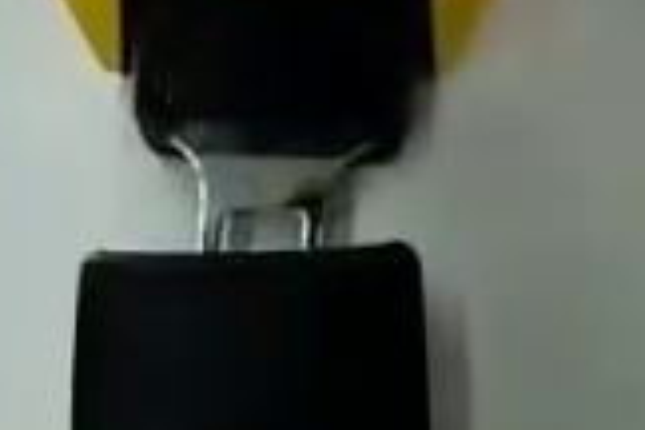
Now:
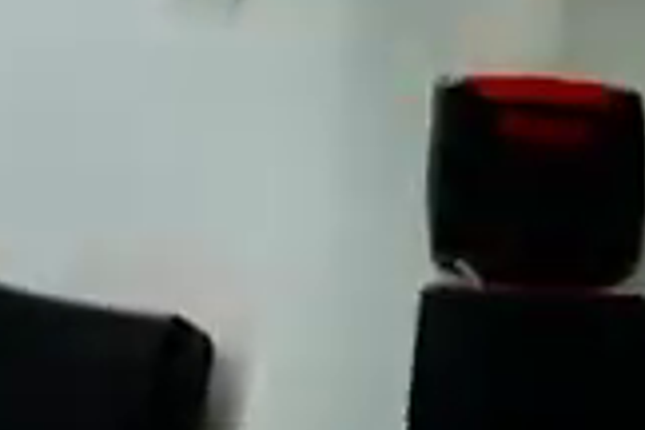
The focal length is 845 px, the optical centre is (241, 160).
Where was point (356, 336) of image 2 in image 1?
[49, 319]
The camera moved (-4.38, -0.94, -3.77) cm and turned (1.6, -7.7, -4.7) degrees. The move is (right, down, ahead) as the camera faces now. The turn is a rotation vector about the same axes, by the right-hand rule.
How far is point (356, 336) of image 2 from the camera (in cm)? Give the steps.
Match in image 1: (49, 319)
Lens distortion: too large to triangulate
Depth ≈ 19.1 cm
